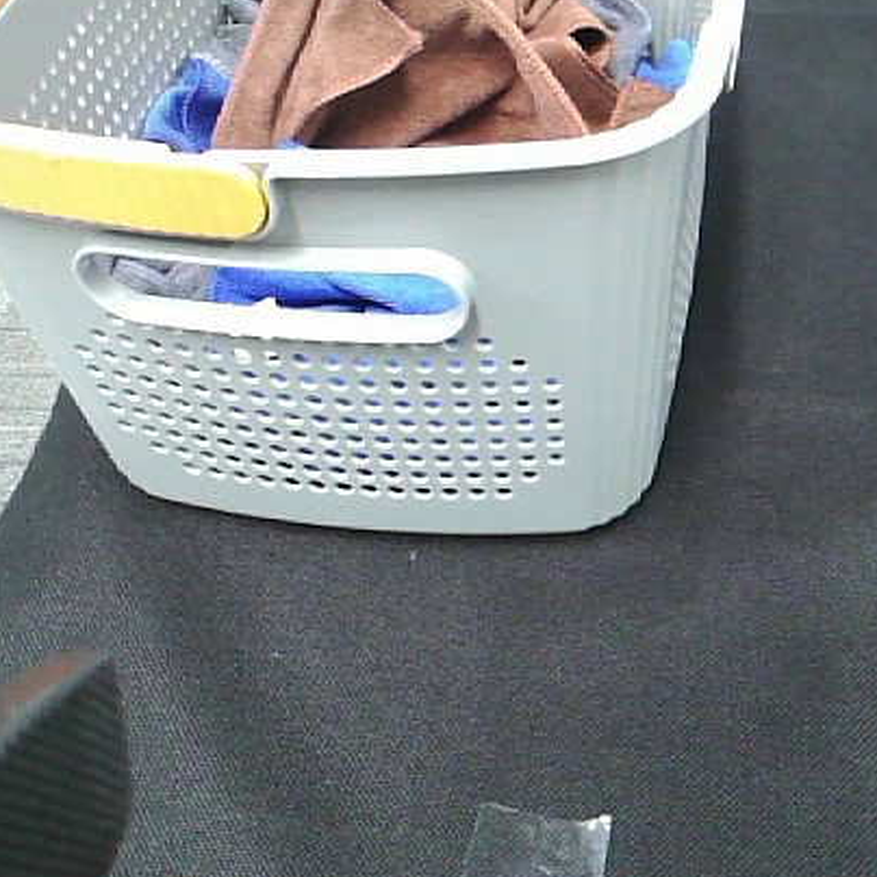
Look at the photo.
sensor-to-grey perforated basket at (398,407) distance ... 36.2 centimetres
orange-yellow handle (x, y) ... (59,179)
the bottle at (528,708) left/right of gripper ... can't see any bottle
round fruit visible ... false
